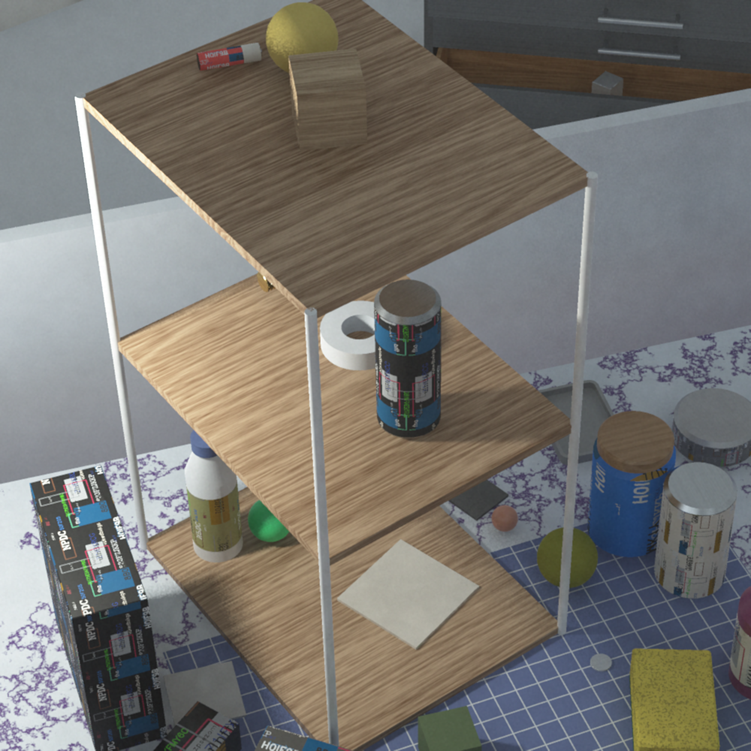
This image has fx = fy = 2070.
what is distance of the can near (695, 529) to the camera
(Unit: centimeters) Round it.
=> 185 cm
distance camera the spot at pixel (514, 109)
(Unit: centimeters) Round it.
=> 366 cm
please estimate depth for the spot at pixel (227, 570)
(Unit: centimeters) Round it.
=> 195 cm
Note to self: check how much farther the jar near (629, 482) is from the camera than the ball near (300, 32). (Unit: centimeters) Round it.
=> 29 cm
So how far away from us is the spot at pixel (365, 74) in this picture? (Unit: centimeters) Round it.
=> 163 cm
